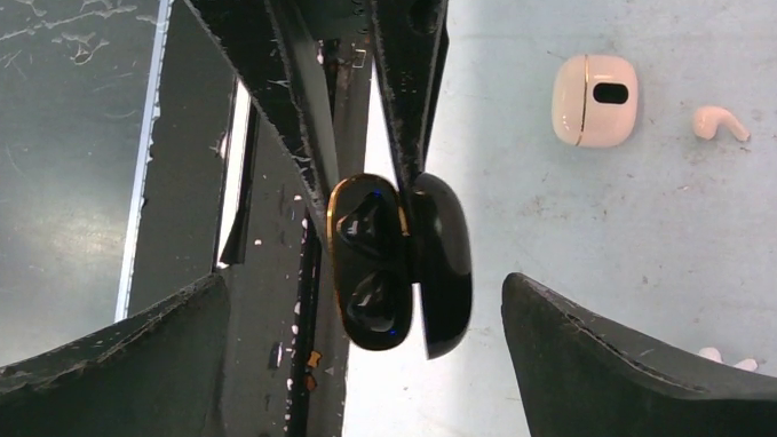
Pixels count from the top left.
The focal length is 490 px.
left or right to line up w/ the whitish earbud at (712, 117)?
right
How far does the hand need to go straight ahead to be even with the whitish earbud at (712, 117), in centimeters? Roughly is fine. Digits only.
14
